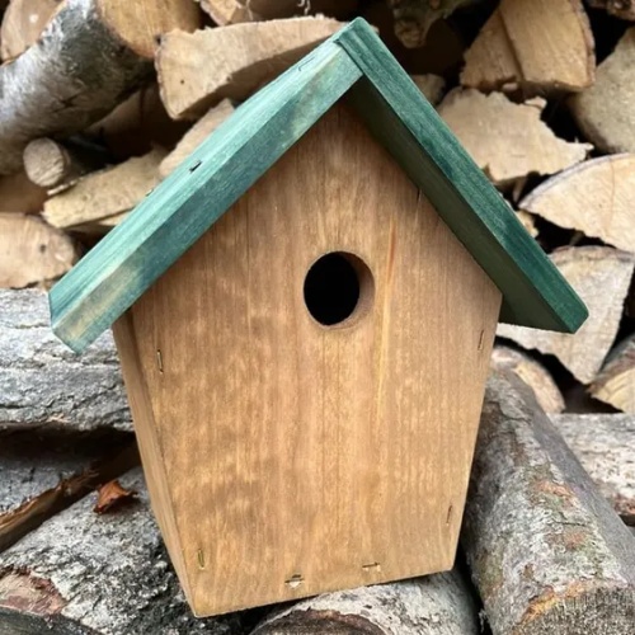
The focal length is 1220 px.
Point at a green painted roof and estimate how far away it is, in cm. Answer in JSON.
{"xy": [267, 145], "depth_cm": 44.8}
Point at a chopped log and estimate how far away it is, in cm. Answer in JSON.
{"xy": [231, 60], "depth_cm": 72.1}
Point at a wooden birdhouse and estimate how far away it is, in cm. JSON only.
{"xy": [315, 330], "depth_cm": 49.3}
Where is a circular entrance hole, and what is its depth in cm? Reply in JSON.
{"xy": [338, 288], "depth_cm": 59.4}
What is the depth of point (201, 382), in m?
0.484
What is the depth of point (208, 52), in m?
0.723
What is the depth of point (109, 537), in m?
0.575
